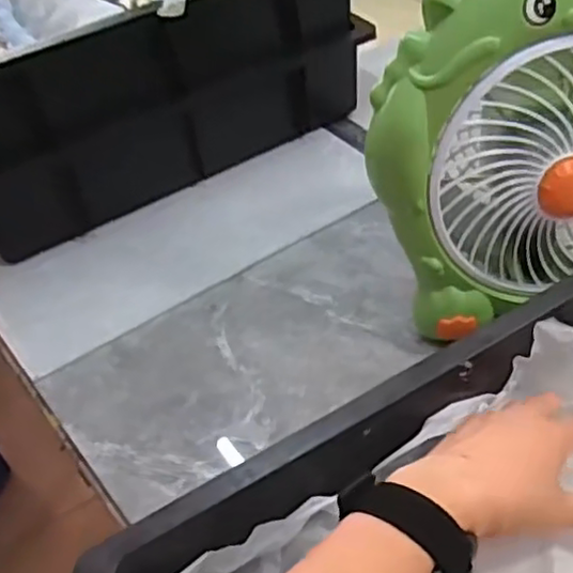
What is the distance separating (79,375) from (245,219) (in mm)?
231

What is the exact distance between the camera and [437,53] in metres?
0.43

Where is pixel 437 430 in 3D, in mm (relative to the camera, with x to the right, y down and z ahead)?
(91, 87, 413)

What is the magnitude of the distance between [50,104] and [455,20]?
34.9cm

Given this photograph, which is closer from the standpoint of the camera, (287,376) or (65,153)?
(287,376)

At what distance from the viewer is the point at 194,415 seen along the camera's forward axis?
539 millimetres

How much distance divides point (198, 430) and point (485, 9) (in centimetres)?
33.5

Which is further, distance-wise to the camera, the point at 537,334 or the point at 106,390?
the point at 106,390

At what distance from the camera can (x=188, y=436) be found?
52.9 centimetres

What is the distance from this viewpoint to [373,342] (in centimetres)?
56.3

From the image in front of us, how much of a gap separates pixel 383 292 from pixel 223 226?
7.42 inches

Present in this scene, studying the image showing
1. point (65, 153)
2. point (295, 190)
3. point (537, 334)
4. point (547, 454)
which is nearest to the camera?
point (547, 454)

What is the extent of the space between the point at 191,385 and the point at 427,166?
24.3 centimetres

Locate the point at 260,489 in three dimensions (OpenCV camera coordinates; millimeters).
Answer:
(-14, 112, 381)

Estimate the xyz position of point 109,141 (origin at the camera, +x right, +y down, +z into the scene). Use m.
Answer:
(-0.151, -0.120, 0.687)

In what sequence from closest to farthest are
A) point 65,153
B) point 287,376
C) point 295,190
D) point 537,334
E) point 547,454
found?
point 547,454 < point 537,334 < point 287,376 < point 65,153 < point 295,190

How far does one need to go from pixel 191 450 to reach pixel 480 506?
26.9 centimetres

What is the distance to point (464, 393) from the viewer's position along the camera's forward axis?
0.44m

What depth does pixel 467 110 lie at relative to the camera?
445mm

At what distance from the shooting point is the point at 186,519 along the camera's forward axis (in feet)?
1.19

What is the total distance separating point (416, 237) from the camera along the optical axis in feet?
1.63

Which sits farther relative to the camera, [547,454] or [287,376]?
[287,376]

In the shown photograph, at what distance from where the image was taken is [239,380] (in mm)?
554
